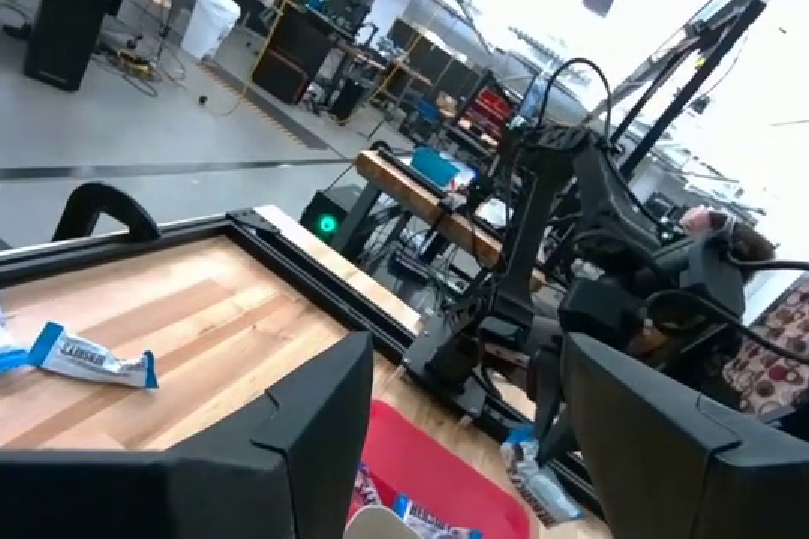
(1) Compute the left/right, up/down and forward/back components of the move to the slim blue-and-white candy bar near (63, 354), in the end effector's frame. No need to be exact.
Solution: left 0.29 m / down 0.13 m / forward 0.23 m
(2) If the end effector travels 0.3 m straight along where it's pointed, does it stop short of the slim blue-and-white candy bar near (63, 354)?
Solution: no
